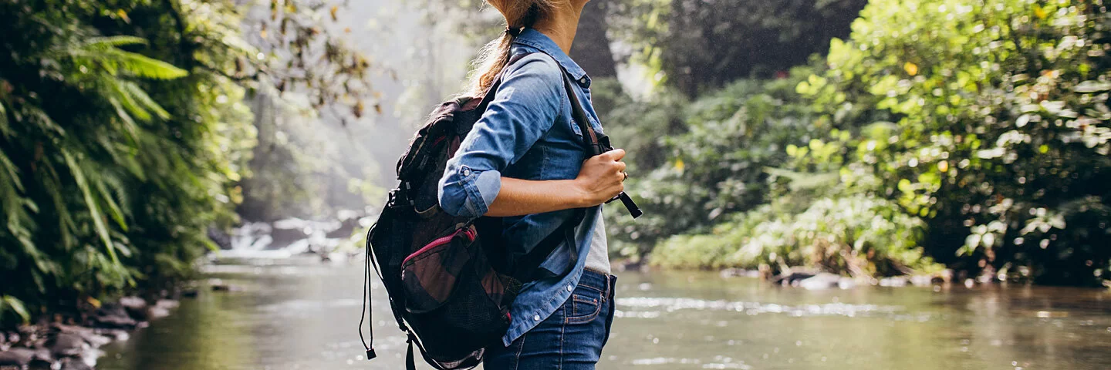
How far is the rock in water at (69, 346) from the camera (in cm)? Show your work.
Edges: (50, 346), (89, 346)
Actual span ≈ 22.5 cm
Span in pixels = 89 - 50 = 39 px
Focal length ≈ 940 px
Distance from the camera = focal length * actual span / span in pixels = 940 * 22.5 / 39 = 542.3 cm
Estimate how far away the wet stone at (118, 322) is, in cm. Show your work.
Edges: (92, 321), (138, 323)
Actual span ≈ 32.8 cm
Span in pixels = sqrt((138 - 92)^2 + (323 - 321)^2) = 46 px
Distance from the camera = focal length * actual span / span in pixels = 940 * 32.8 / 46 = 670.3 cm
